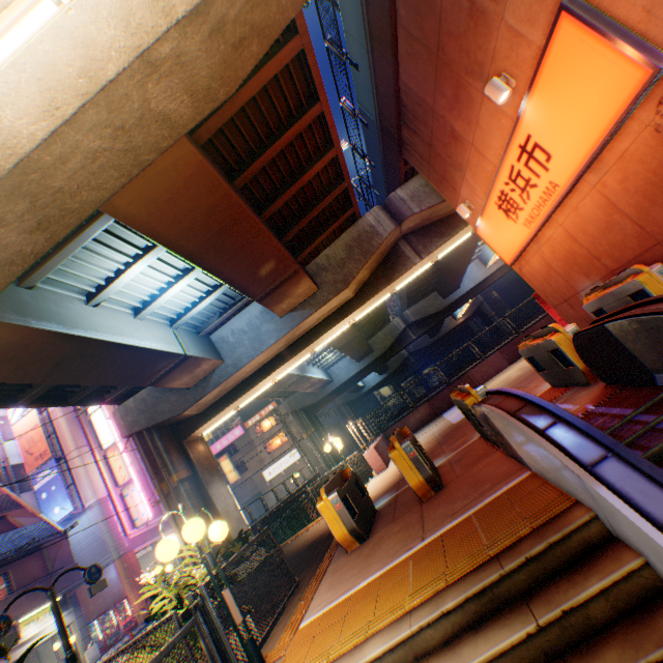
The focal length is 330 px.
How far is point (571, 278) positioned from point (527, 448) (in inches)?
272

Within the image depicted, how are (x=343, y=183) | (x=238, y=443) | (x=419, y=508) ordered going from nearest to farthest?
(x=419, y=508), (x=343, y=183), (x=238, y=443)

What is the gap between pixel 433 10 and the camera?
6.78 meters

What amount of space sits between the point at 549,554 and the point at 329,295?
12.2 m

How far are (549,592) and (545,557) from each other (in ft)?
0.86

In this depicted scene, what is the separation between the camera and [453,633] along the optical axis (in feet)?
9.82

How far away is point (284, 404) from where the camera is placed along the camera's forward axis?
36.9 m

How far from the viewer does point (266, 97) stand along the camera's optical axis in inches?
325

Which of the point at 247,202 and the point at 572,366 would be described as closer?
the point at 572,366

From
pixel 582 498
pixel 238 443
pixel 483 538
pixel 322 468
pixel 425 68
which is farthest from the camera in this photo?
pixel 238 443

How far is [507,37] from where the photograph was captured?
19.0ft

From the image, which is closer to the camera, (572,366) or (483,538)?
(483,538)

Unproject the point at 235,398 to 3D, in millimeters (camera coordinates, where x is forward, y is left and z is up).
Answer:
(16141, 4666, -3253)

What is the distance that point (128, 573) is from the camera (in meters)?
23.8

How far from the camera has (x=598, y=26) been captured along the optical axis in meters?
4.39

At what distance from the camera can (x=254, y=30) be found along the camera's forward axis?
4.78m

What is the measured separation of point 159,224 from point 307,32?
5.32 metres

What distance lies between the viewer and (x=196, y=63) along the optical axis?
4.51 meters

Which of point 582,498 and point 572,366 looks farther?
point 572,366

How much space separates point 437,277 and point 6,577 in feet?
120

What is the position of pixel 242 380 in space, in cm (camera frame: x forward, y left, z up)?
(1622, 433, -241)

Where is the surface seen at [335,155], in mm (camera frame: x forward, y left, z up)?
(10852, -119, 5748)

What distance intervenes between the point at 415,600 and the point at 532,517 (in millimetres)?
1455
